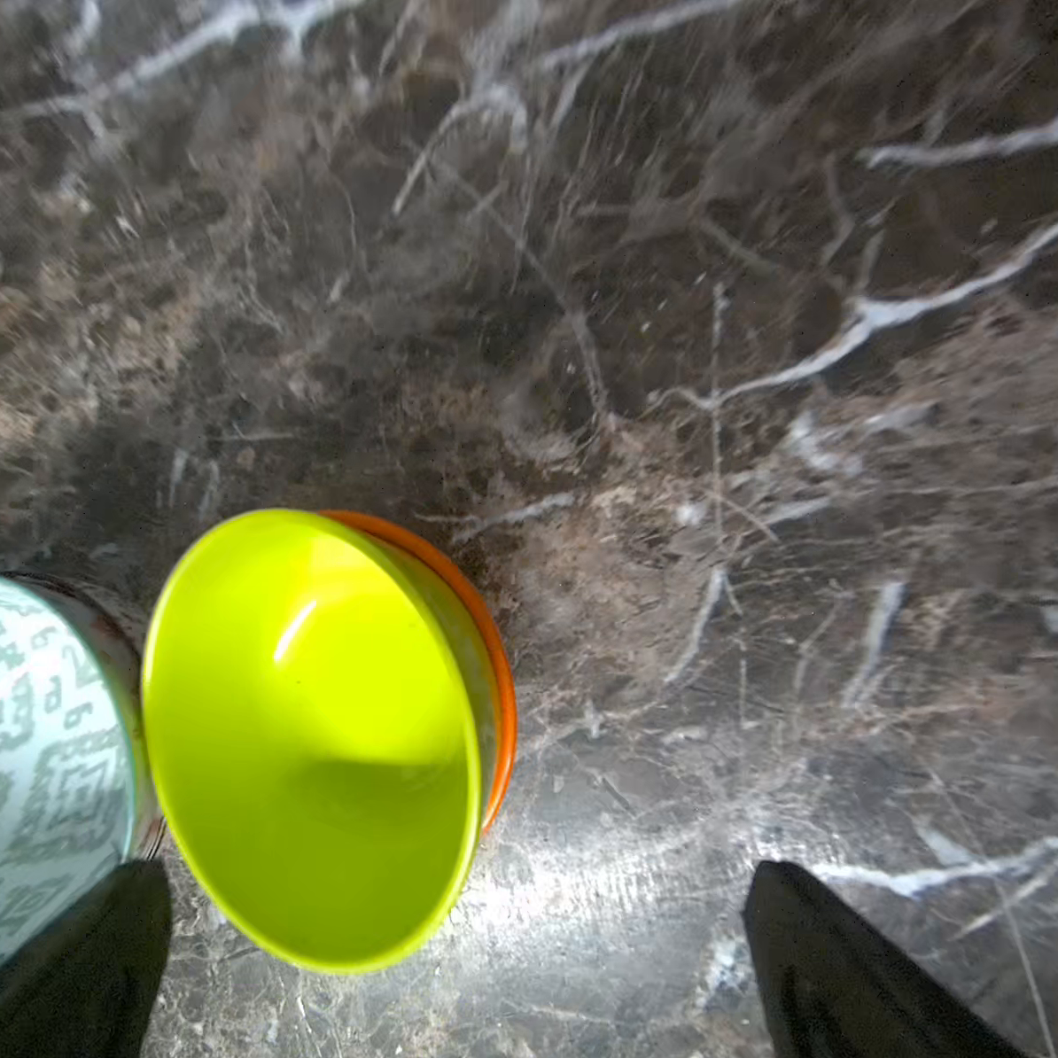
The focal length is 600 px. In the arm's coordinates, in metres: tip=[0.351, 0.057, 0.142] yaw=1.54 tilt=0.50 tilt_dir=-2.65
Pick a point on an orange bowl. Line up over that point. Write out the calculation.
Orange bowl: pixel (503, 716)
Going straight down, the gripper lands at: (547, 677)
Offset right in the image: about -0.006 m
Offset up in the image: about 0.003 m
Image right, in the arm's axes = (cos(yaw), sin(yaw)) = (cos(1.54), sin(1.54)) = (0.031, 1.000)
Image up, in the arm's axes = (-sin(yaw), cos(yaw)) = (-1.000, 0.031)
Move = offset right * image right + offset up * image up = -0.006 * (0.031, 1.000) + 0.003 * (-1.000, 0.031) = (-0.003, -0.006) m
New position = tip + move = (0.351, 0.057) + (-0.003, -0.006) = (0.348, 0.051) m
Length of the move = sqrt((-0.003)^2 + (-0.006)^2) = 0.007 m
Lined up before the move (within 0.02 m)? 0.007 < 0.02, so yes
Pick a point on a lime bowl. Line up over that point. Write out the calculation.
Lime bowl: pixel (315, 734)
Going straight down, the gripper lands at: (547, 677)
Offset right in the image: about -0.078 m
Offset up in the image: about -0.016 m
Image right, in the arm's axes = (cos(yaw), sin(yaw)) = (cos(1.54), sin(1.54)) = (0.031, 1.000)
Image up, in the arm's axes = (-sin(yaw), cos(yaw)) = (-1.000, 0.031)
Move = offset right * image right + offset up * image up = -0.078 * (0.031, 1.000) + (-0.016) * (-1.000, 0.031) = (0.014, -0.078) m
New position = tip + move = (0.351, 0.057) + (0.014, -0.078) = (0.365, -0.021) m
Length of the move = sqrt(0.014^2 + (-0.078)^2) = 0.079 m
Lined up before the move (within 0.02 m)? 0.079 >= 0.02, so no
